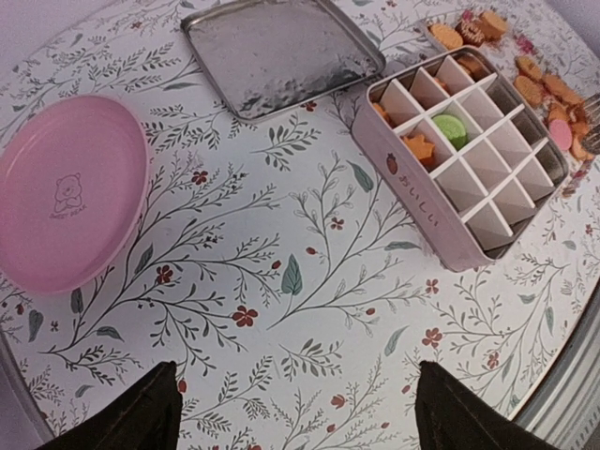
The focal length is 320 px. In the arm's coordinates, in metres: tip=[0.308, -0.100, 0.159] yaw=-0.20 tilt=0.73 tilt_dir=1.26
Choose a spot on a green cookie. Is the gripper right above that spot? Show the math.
Green cookie: pixel (453, 128)
Going straight down, the gripper lands at: (280, 338)
Gap right in the image ~ 0.156 m
Gap up in the image ~ 0.177 m
Image right, in the arm's axes = (cos(yaw), sin(yaw)) = (cos(-0.20), sin(-0.20)) = (0.980, -0.199)
Image up, in the arm's axes = (-sin(yaw), cos(yaw)) = (0.199, 0.980)
Move = gap right * image right + gap up * image up = 0.156 * (0.980, -0.199) + 0.177 * (0.199, 0.980) = (0.188, 0.142) m
Goal = tip + move = (0.308, -0.100) + (0.188, 0.142) = (0.496, 0.042) m
Distance to move = sqrt(0.188**2 + 0.142**2) = 0.236 m
Lined up (within 0.02 m)? 0.236 >= 0.02, so no
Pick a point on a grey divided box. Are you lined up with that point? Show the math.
Grey divided box: pixel (475, 201)
Going straight down, the gripper lands at: (280, 338)
Gap right in the image ~ 0.164 m
Gap up in the image ~ 0.107 m
Image right, in the arm's axes = (cos(yaw), sin(yaw)) = (cos(-0.20), sin(-0.20)) = (0.980, -0.199)
Image up, in the arm's axes = (-sin(yaw), cos(yaw)) = (0.199, 0.980)
Move = gap right * image right + gap up * image up = 0.164 * (0.980, -0.199) + 0.107 * (0.199, 0.980) = (0.182, 0.072) m
Goal = tip + move = (0.308, -0.100) + (0.182, 0.072) = (0.490, -0.028) m
Distance to move = sqrt(0.182**2 + 0.072**2) = 0.196 m
Lined up (within 0.02 m)? 0.196 >= 0.02, so no
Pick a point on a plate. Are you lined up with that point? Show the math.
Plate: pixel (76, 166)
Going straight down, the gripper lands at: (280, 338)
Gap right in the image ~ -0.205 m
Gap up in the image ~ 0.148 m
Image right, in the arm's axes = (cos(yaw), sin(yaw)) = (cos(-0.20), sin(-0.20)) = (0.980, -0.199)
Image up, in the arm's axes = (-sin(yaw), cos(yaw)) = (0.199, 0.980)
Move = gap right * image right + gap up * image up = -0.205 * (0.980, -0.199) + 0.148 * (0.199, 0.980) = (-0.171, 0.186) m
Goal = tip + move = (0.308, -0.100) + (-0.171, 0.186) = (0.137, 0.086) m
Distance to move = sqrt((-0.171)**2 + 0.186**2) = 0.253 m
Lined up (within 0.02 m)? 0.253 >= 0.02, so no
